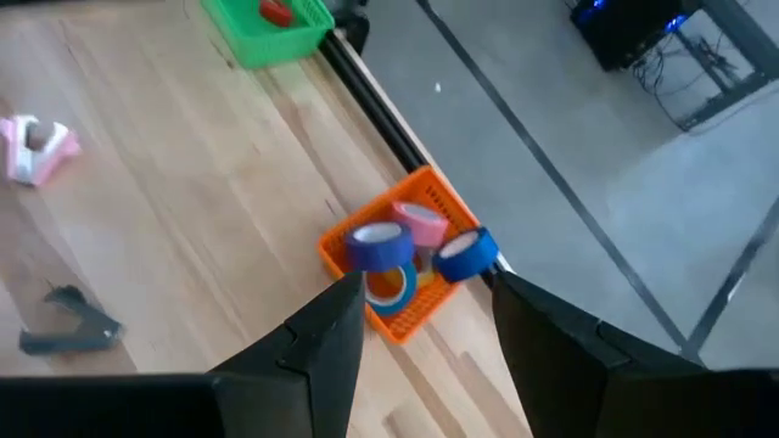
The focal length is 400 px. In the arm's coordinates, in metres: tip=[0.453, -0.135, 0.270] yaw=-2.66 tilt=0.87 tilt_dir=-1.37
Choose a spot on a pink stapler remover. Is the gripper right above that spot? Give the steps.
Pink stapler remover: pixel (31, 164)
Spot straight below the gripper: (310, 377)
Gap right in the image ≈ -0.244 m
Gap up in the image ≈ 0.150 m
Image right, in the arm's axes = (cos(yaw), sin(yaw)) = (cos(-2.66), sin(-2.66)) = (-0.886, -0.463)
Image up, in the arm's axes = (-sin(yaw), cos(yaw)) = (0.463, -0.886)
Move = gap right * image right + gap up * image up = -0.244 * (-0.886, -0.463) + 0.150 * (0.463, -0.886) = (0.286, -0.020) m
Target = tip + move = (0.453, -0.135) + (0.286, -0.020) = (0.739, -0.155) m
Distance to move = sqrt(0.286^2 + (-0.020)^2) = 0.287 m
Lined up (within 0.02 m)? 0.287 >= 0.02, so no
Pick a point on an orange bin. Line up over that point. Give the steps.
Orange bin: pixel (422, 189)
Spot straight below the gripper: (310, 377)
Gap right in the image ≈ 0.095 m
Gap up in the image ≈ 0.187 m
Image right, in the arm's axes = (cos(yaw), sin(yaw)) = (cos(-2.66), sin(-2.66)) = (-0.886, -0.463)
Image up, in the arm's axes = (-sin(yaw), cos(yaw)) = (0.463, -0.886)
Move = gap right * image right + gap up * image up = 0.095 * (-0.886, -0.463) + 0.187 * (0.463, -0.886) = (0.002, -0.210) m
Target = tip + move = (0.453, -0.135) + (0.002, -0.210) = (0.455, -0.345) m
Distance to move = sqrt(0.002^2 + (-0.210)^2) = 0.210 m
Lined up before the move (within 0.02 m)? 0.210 >= 0.02, so no
